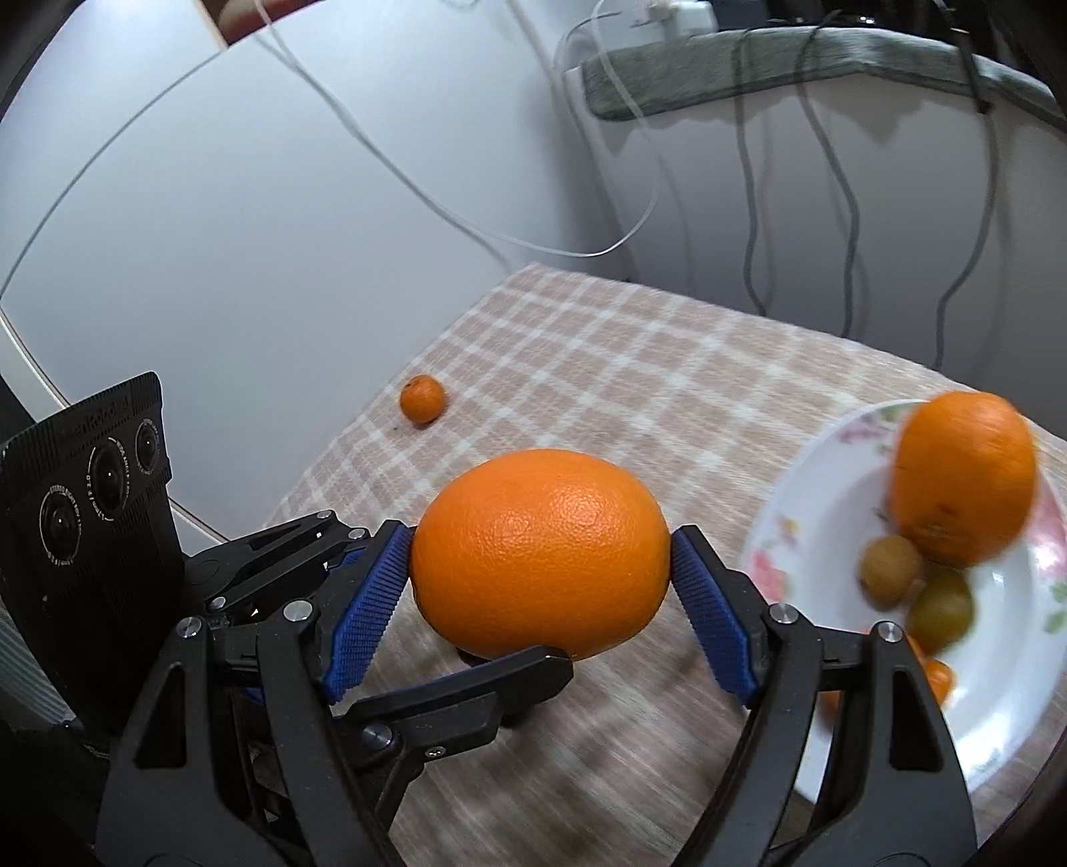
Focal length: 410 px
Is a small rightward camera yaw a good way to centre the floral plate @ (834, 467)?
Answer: yes
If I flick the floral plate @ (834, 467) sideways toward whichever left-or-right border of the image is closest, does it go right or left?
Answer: right
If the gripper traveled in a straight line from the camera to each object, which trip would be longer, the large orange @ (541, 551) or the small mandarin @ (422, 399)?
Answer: the small mandarin
